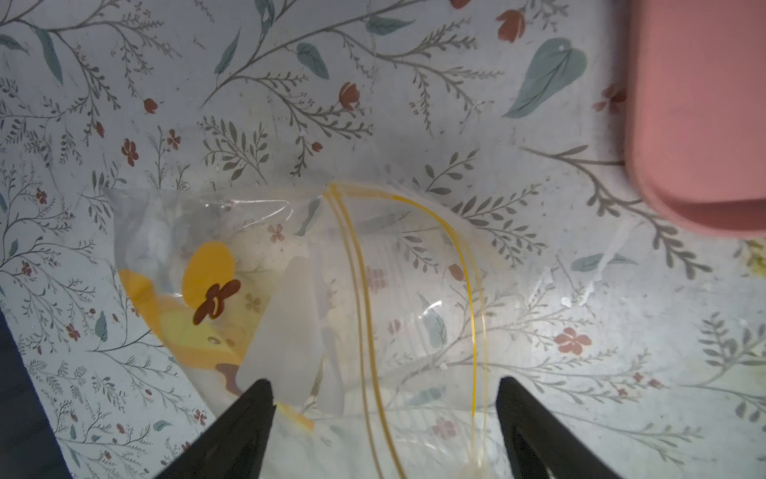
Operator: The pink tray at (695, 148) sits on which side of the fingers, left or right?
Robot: right
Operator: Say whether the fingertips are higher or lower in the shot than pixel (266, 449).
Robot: Higher.
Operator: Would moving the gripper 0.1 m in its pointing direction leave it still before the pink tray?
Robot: No.
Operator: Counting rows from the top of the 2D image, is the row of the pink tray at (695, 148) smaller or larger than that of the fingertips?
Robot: Smaller.
